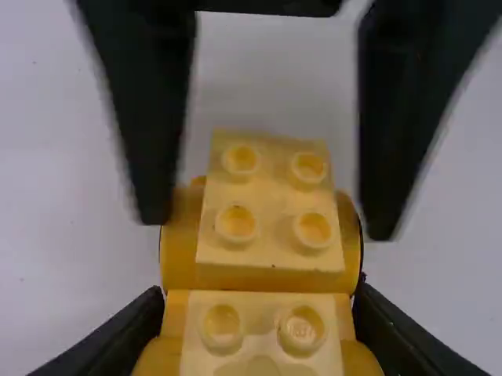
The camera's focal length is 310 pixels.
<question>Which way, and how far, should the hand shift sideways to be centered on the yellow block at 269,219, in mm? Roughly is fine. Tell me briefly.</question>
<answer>Roughly 2 mm right.</answer>
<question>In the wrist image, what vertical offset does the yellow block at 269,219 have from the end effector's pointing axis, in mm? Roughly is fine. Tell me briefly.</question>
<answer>Around 36 mm up, I think.</answer>
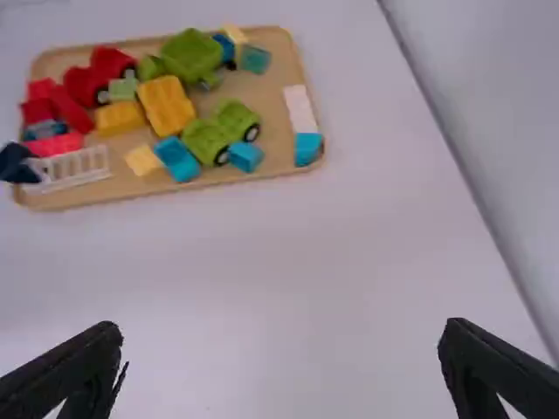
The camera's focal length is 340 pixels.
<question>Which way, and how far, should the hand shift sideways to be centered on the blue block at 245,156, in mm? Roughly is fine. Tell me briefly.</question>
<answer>Roughly 43 mm left.</answer>
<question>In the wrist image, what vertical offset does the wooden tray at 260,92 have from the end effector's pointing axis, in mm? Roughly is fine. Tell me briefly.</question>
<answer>Around 16 mm up, I think.</answer>
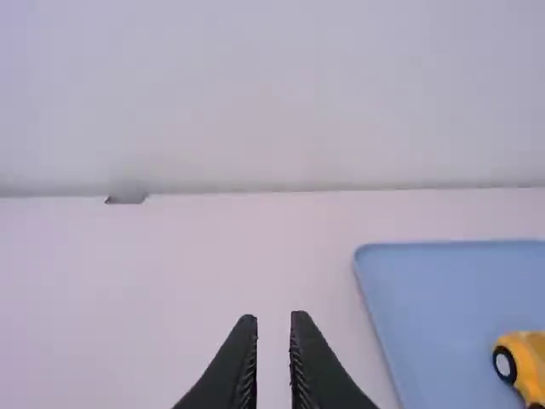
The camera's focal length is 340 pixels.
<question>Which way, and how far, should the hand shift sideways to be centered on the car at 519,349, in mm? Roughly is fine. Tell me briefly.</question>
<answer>Roughly 200 mm right.</answer>
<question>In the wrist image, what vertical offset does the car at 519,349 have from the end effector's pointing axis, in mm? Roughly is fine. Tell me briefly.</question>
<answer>Around 149 mm down, I think.</answer>
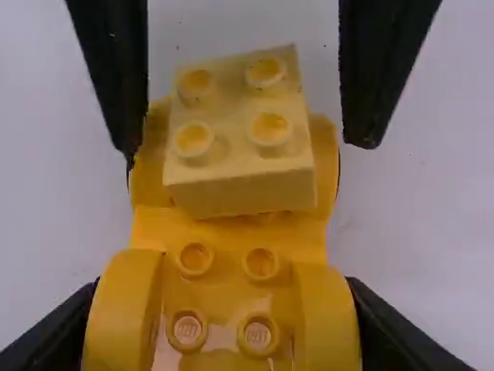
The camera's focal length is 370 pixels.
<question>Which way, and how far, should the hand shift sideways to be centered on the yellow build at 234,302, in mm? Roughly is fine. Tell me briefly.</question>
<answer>Roughly 2 mm right.</answer>
